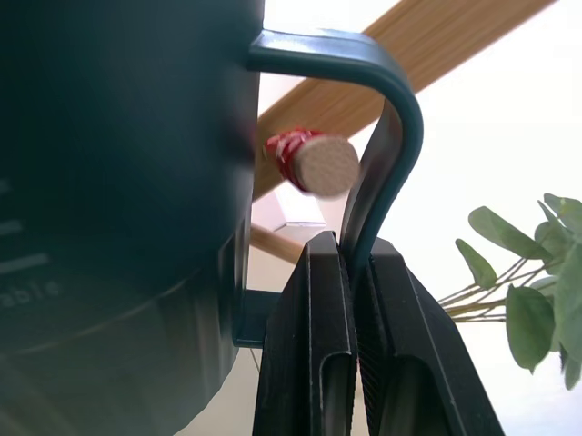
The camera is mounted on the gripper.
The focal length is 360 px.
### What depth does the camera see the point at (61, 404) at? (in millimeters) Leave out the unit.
80

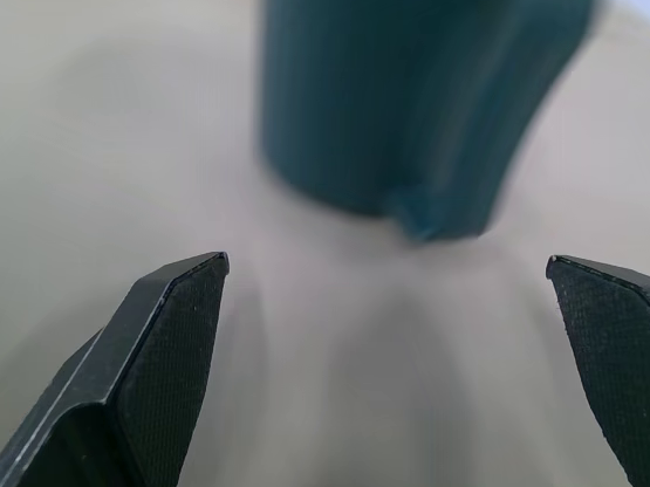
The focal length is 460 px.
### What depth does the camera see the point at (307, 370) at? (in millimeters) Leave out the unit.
102

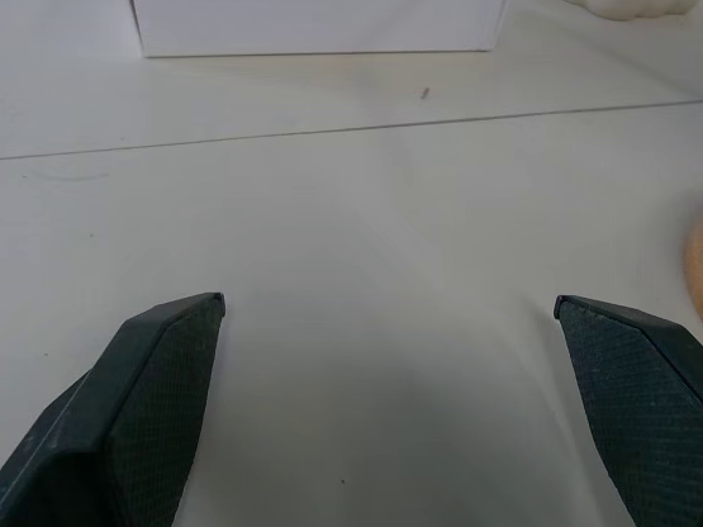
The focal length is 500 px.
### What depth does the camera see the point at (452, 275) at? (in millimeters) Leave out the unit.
130

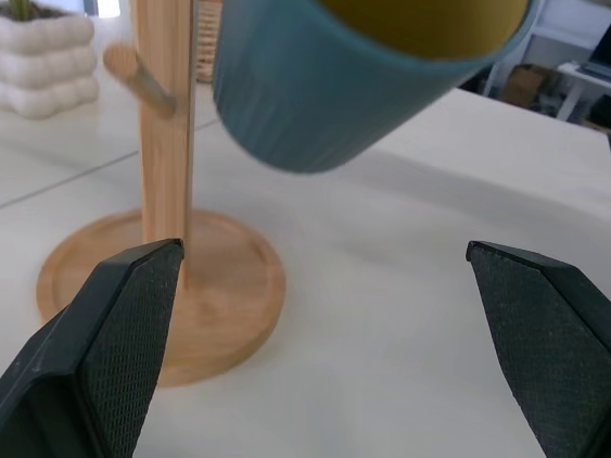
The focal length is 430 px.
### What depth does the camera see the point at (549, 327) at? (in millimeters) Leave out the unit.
76

